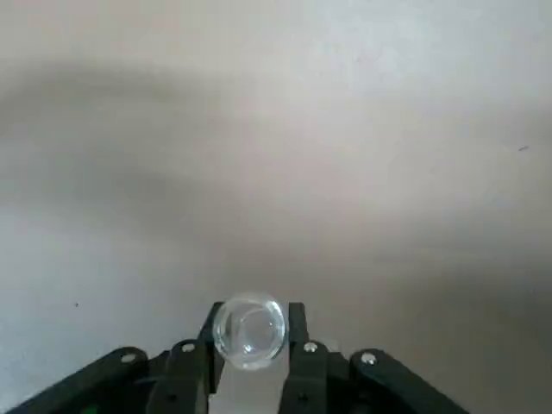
camera to the spot at x=404, y=230 distance pls
A) 204mm
B) 311mm
Answer: B
camera to the spot at x=190, y=263 distance pls
A) 491mm
B) 299mm
C) 182mm
D) 807mm
Answer: B
camera to the spot at x=209, y=341 distance pls
A) 54mm
B) 540mm
C) 251mm
D) 116mm
Answer: D
camera to the spot at x=308, y=133 distance pls
A) 324mm
B) 520mm
C) 201mm
D) 836mm
Answer: A
camera to the spot at x=449, y=350 distance pls
A) 177mm
B) 293mm
Answer: B
camera to the spot at x=227, y=201 distance pls
A) 497mm
B) 310mm
Answer: B
I'd like the distance from the camera to the spot at x=79, y=168.
A) 180mm
B) 104mm
C) 310mm
Answer: C
